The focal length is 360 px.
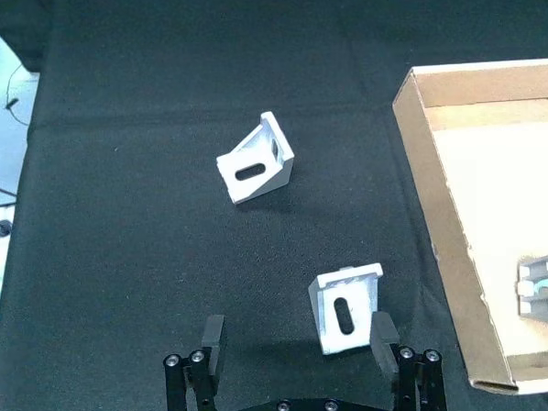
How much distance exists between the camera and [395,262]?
0.766ft

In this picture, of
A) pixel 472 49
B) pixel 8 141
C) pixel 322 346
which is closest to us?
pixel 322 346

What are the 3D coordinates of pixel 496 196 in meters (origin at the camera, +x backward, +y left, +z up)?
(-0.256, -0.158, 0.006)

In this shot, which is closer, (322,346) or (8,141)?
(322,346)

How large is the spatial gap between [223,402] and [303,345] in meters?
0.06

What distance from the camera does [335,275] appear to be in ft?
0.61

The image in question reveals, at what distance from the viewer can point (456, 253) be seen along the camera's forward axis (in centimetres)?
21.0

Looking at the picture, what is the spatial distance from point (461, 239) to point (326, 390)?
4.51 inches

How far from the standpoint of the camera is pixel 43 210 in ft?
0.77

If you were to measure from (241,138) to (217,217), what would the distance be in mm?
63

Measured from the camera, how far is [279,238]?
23.6cm

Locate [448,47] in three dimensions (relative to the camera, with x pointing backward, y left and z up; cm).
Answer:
(-30.8, -15.0, 13.6)

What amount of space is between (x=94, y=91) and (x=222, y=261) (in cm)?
16.4

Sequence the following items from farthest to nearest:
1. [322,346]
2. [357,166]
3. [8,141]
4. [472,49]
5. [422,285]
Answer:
1. [8,141]
2. [472,49]
3. [357,166]
4. [422,285]
5. [322,346]

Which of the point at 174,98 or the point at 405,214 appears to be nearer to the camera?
the point at 405,214

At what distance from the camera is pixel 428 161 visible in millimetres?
232

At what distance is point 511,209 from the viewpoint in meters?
0.25

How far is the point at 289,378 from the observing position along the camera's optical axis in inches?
8.11

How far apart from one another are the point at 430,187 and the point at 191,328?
17.4 cm

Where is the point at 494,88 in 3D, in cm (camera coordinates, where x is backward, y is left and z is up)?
(-26.8, -16.4, 8.7)

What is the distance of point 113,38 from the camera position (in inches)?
11.36

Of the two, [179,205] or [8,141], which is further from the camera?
[8,141]

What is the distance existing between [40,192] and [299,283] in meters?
0.18
